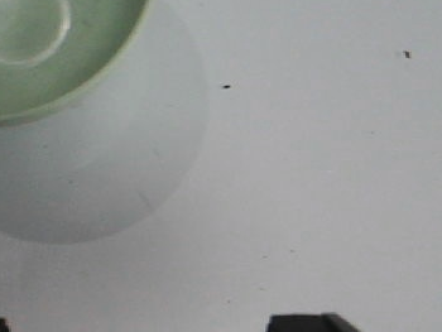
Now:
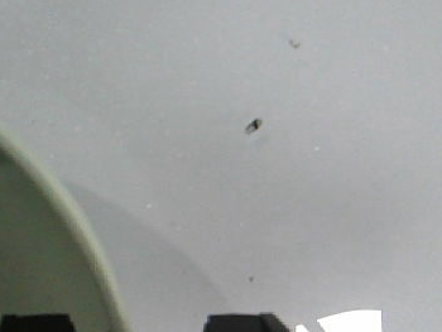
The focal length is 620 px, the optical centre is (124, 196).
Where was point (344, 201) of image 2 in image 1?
out of view
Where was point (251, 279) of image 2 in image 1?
[194, 11]
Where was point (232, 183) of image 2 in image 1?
out of view
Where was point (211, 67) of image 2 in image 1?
out of view
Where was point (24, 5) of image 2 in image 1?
out of view
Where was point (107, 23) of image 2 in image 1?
out of view
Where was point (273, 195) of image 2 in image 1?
out of view
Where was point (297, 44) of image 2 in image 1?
out of view
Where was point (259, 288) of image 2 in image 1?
[198, 16]
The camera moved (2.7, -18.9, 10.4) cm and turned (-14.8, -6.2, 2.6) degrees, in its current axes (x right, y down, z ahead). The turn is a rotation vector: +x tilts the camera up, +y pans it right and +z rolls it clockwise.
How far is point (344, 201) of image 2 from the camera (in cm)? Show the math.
Match in image 1: out of view, so can't triangulate
Depth ≈ 15.9 cm
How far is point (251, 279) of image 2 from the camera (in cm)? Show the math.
Match in image 1: (194, 11)
Lens distortion: small
Corrected for the turn = (194, 11) rotated by (14.8, 6.2, -2.6) degrees = (263, -194)
Disparity in y = -194 − 279 = -473 px
Pixels from centre = -194 − 196 = -390 px
Depth = (focal length × move down − pixels from centre × move ahead) / disparity = (620 × (-18.9) − (-390) × 10.4) / (-473) = (-11718 − (-4056)) / (-473) = -7662 / (-473) = 16.2 cm
